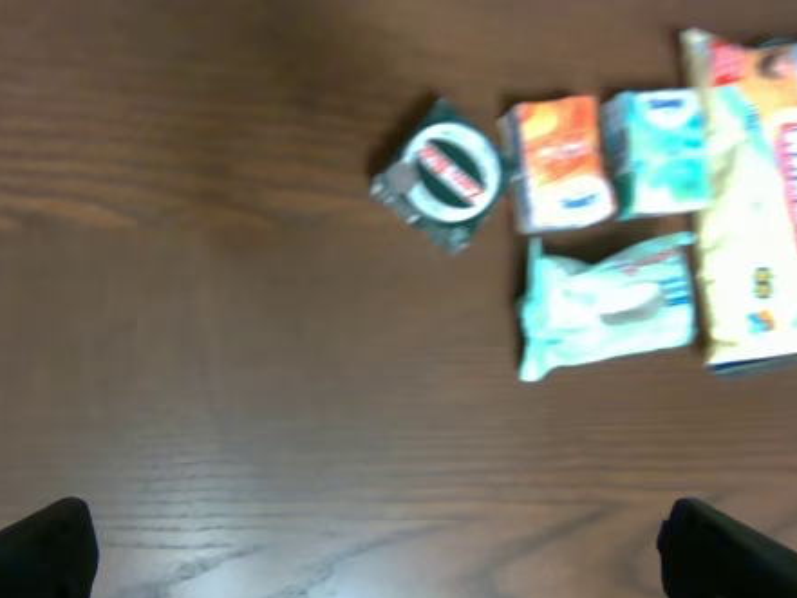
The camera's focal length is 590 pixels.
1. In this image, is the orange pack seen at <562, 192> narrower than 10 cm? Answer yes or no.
yes
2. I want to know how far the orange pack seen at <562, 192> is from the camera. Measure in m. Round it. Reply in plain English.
From where the picture was taken, the orange pack seen at <562, 192> is about 0.33 m away.
